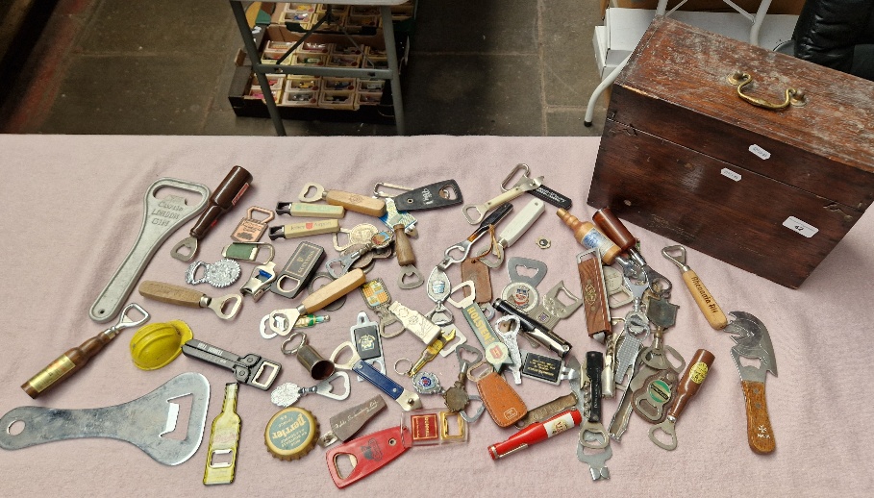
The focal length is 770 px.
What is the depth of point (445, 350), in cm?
100.9
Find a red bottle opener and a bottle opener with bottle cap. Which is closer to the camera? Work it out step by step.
Red bottle opener: at (368, 454), depth ≈ 93.5 cm
Bottle opener with bottle cap: at (148, 241), depth ≈ 110.8 cm
Comparison: 93.5 < 110.8
Closer to the camera: red bottle opener
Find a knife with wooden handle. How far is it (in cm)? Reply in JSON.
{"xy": [754, 377], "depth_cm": 98.0}
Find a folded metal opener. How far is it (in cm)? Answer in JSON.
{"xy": [236, 363], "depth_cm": 99.2}
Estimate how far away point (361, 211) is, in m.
1.128
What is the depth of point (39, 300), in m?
1.071
